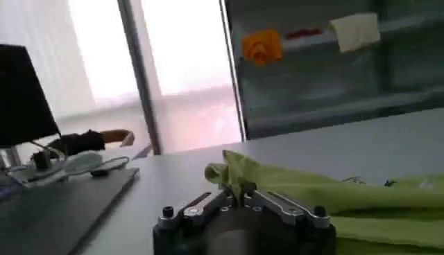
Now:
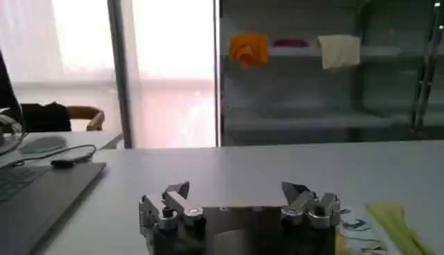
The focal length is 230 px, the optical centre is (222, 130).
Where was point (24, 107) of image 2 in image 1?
[64, 138]
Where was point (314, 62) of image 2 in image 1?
[332, 48]
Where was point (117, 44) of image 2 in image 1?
[138, 67]
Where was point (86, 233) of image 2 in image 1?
[125, 225]
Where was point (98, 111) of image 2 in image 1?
[128, 132]
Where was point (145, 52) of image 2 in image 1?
[163, 70]
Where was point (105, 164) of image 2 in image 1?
[137, 169]
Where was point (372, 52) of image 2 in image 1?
[392, 26]
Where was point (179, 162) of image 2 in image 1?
[206, 159]
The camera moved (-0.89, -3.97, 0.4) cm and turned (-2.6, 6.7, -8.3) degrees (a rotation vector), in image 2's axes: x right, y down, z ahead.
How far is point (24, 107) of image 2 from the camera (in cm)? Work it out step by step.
Match in image 1: (64, 138)
Lens distortion: small
Corrected for the turn = (64, 138) rotated by (2.6, -6.7, 8.3) degrees = (22, 101)
Parallax in y = 101 - 107 = -6 px, too small to triangulate
Estimated depth ≈ 139.8 cm
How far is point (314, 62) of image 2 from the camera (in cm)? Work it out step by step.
Match in image 1: (332, 48)
Lens distortion: small
Corrected for the turn = (332, 48) rotated by (2.6, -6.7, 8.3) degrees = (313, 55)
Parallax in y = 55 - 62 = -7 px, too small to triangulate
Estimated depth ≈ 146.2 cm
